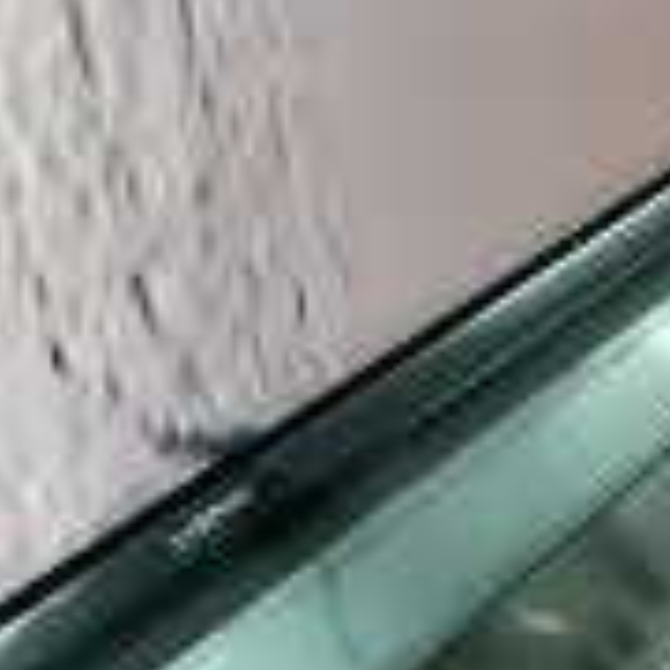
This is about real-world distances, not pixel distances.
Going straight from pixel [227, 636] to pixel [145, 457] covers 5 cm.
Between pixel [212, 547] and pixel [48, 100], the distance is 11 cm.
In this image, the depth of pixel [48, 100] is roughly 41 cm.
